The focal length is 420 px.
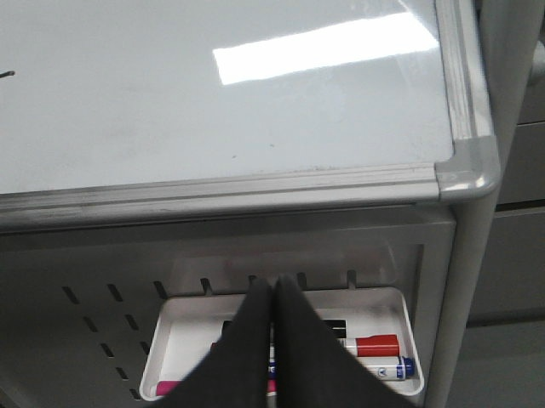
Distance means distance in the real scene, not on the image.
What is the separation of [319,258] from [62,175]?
194mm

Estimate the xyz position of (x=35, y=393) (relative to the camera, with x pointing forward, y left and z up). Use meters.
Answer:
(0.462, 0.265, -0.218)

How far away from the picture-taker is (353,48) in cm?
24.0

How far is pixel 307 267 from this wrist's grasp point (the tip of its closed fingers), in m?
0.231

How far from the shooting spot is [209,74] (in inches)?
9.68

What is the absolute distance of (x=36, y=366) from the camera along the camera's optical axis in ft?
1.404

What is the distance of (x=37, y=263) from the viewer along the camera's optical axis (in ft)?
1.063

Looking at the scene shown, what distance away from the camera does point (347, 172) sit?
0.227 m

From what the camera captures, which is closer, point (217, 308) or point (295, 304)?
point (295, 304)

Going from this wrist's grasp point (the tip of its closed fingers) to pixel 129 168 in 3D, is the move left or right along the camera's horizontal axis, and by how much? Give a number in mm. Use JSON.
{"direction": "left", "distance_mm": 85}

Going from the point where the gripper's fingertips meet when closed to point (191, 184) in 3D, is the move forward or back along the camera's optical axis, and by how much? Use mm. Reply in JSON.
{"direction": "forward", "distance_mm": 118}

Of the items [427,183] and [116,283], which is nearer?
[427,183]

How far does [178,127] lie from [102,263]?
151mm

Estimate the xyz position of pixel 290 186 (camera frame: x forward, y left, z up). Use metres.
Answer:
(0.228, -0.008, 0.005)

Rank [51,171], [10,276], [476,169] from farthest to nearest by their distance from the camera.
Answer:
1. [10,276]
2. [51,171]
3. [476,169]

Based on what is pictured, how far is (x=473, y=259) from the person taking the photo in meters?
0.302

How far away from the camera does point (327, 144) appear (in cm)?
23.2

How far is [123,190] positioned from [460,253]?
0.231 m

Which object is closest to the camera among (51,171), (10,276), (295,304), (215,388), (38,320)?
(215,388)

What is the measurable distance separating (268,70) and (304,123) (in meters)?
0.038

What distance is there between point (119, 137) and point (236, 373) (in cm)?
20.4

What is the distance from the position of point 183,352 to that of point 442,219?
22.5 cm

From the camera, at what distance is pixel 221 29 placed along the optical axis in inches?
9.81

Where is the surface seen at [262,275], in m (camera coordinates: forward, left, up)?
(0.344, 0.011, -0.067)

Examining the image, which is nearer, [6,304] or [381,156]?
[381,156]

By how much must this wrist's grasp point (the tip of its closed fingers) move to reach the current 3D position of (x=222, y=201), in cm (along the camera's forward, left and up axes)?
(11.3, 3.0, 2.8)

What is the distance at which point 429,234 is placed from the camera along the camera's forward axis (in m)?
0.288
